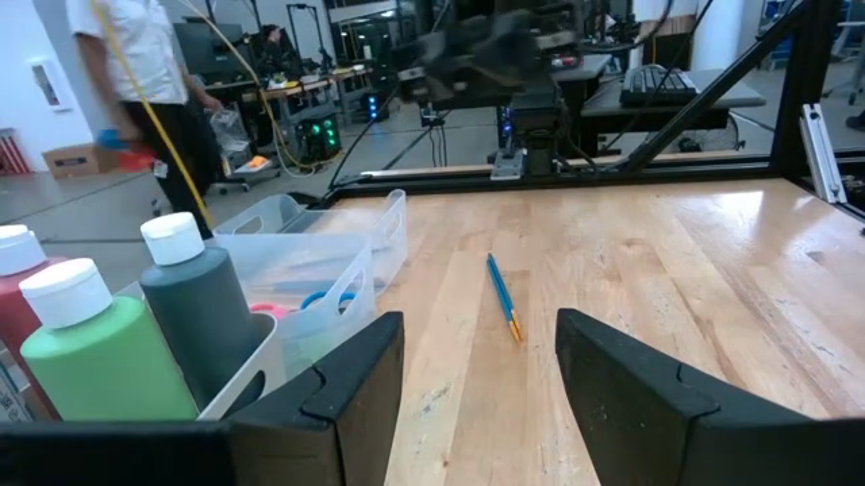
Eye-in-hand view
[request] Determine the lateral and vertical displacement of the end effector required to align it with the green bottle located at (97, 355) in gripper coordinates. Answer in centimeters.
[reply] 16.0 cm to the left, 5.5 cm down
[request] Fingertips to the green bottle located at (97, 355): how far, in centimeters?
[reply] Around 18.2 cm
